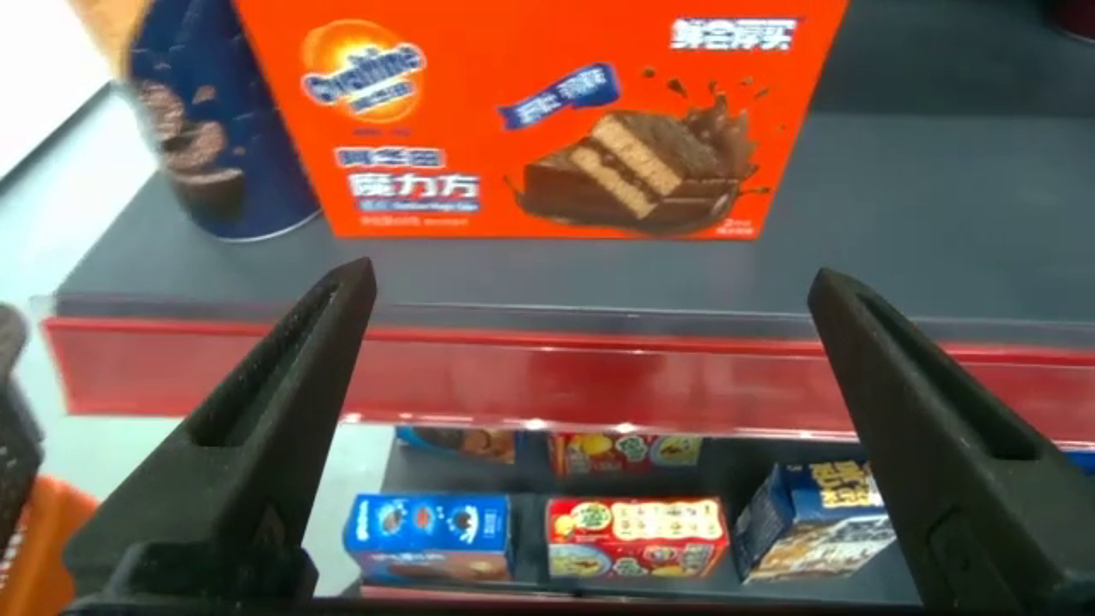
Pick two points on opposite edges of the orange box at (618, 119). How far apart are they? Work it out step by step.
Physical size ≈ 17.7 cm
Edges: (286, 119), (801, 119)
Size in the image = 801 - 286 = 515 px
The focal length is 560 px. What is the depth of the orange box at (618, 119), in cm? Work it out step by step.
Distance from the camera = focal length × physical size / size in the image = 560 × 17.7 / 515 = 19.2 cm
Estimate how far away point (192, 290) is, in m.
0.219
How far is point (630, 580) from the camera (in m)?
0.516
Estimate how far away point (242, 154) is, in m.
0.211
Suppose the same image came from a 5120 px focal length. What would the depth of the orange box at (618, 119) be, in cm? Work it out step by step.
Distance from the camera = focal length × physical size / size in the image = 5120 × 17.7 / 515 = 176.0 cm
